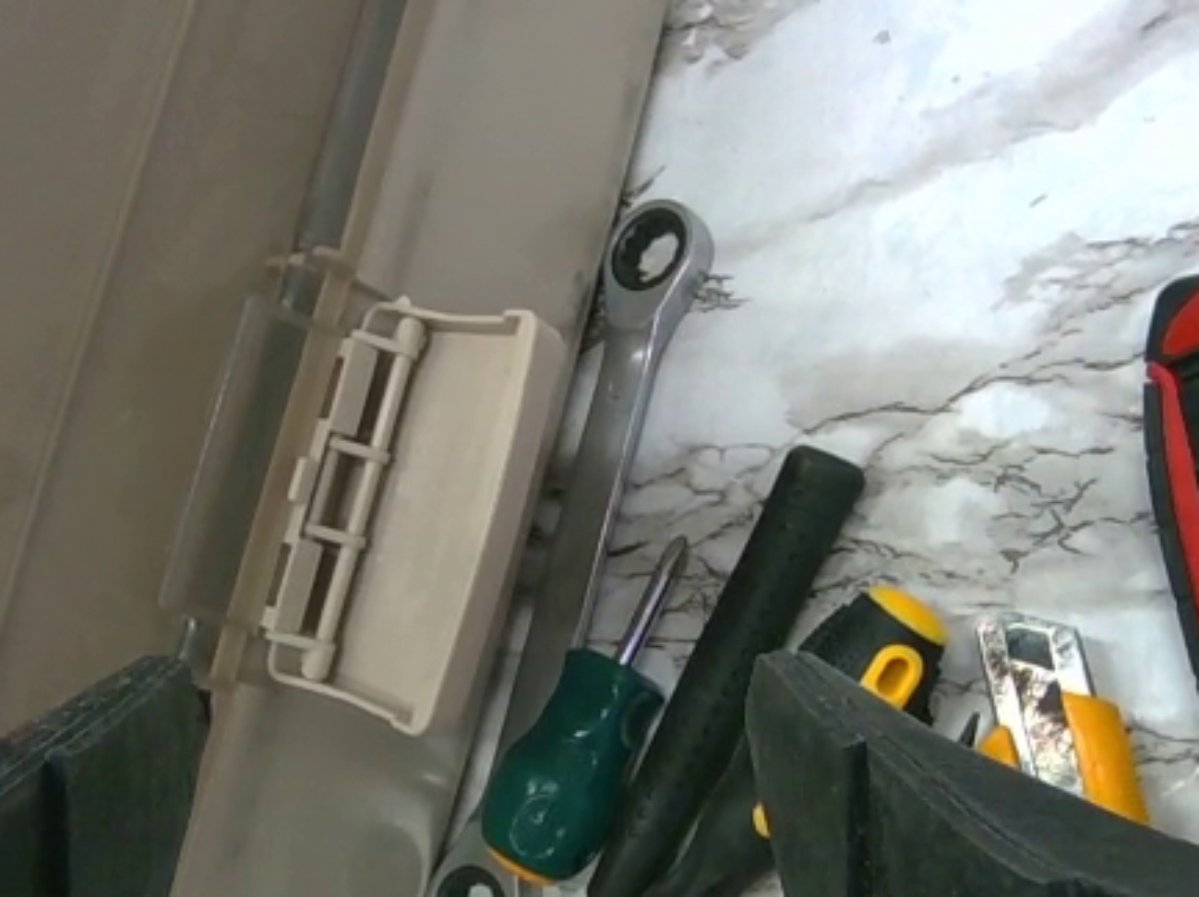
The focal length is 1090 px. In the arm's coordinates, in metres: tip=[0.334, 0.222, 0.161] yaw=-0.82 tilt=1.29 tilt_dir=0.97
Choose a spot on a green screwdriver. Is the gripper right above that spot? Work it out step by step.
Green screwdriver: at (555, 787)
Going straight down, the gripper lands at: (868, 778)
Gap right in the picture: about -0.069 m
Gap up in the picture: about 0.001 m
Picture right, in the arm's axes = (cos(yaw), sin(yaw)) = (cos(-0.82), sin(-0.82)) = (0.682, -0.731)
Picture up, in the arm's axes = (-sin(yaw), cos(yaw)) = (0.731, 0.682)
Move = gap right * picture right + gap up * picture up = -0.069 * (0.682, -0.731) + 0.001 * (0.731, 0.682) = (-0.046, 0.051) m
Target = tip + move = (0.334, 0.222) + (-0.046, 0.051) = (0.288, 0.273) m
Distance to move = sqrt((-0.046)^2 + 0.051^2) = 0.069 m
Lined up (within 0.02 m)? 0.069 >= 0.02, so no
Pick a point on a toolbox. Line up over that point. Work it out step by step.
Toolbox: at (106, 281)
Going straight down, the gripper lands at: (868, 778)
Gap right in the picture: about -0.079 m
Gap up in the picture: about 0.088 m
Picture right, in the arm's axes = (cos(yaw), sin(yaw)) = (cos(-0.82), sin(-0.82)) = (0.682, -0.731)
Picture up, in the arm's axes = (-sin(yaw), cos(yaw)) = (0.731, 0.682)
Move = gap right * picture right + gap up * picture up = -0.079 * (0.682, -0.731) + 0.088 * (0.731, 0.682) = (0.010, 0.118) m
Target = tip + move = (0.334, 0.222) + (0.010, 0.118) = (0.344, 0.340) m
Distance to move = sqrt(0.010^2 + 0.118^2) = 0.118 m
Lined up before moving (within 0.02 m)? 0.118 >= 0.02, so no
